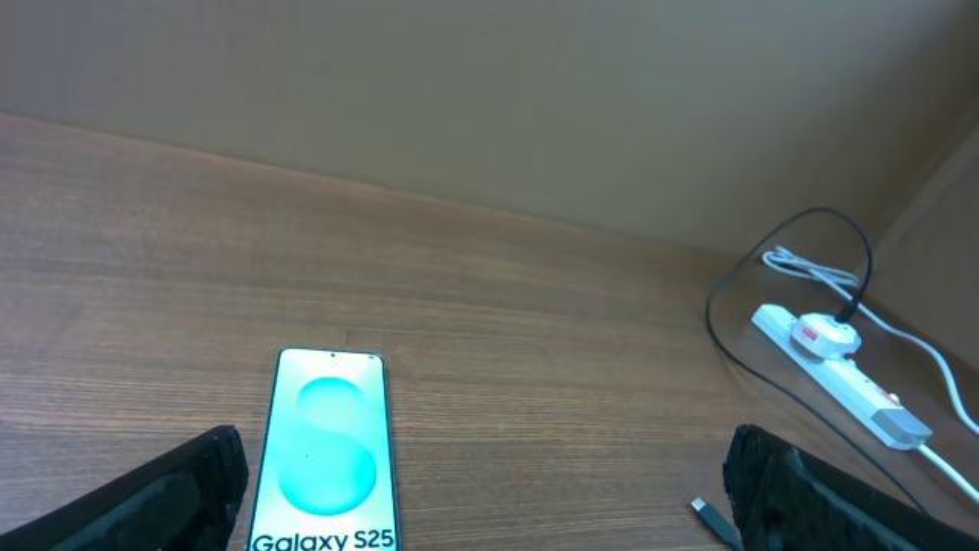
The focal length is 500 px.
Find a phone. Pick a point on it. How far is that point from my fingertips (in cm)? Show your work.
Where the fingertips would meet: at (485, 452), depth ≈ 9.5 cm
Phone: at (325, 495), depth ≈ 25.1 cm
Ahead = object depth - fingertip depth = 25.1 - 9.5 = 15.6 cm
Right of the fingertips ≈ -8.3 cm
Down from the fingertips ≈ 7.7 cm
Distance = sqrt(ahead^2 + right^2 + down^2) = sqrt(15.6^2 + (-8.3)^2 + 7.7^2) = 19.3 cm
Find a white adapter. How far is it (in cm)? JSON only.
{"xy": [811, 337], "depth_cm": 54.7}
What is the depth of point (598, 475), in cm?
33.2
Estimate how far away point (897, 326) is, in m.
0.81
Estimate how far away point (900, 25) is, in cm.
67.3
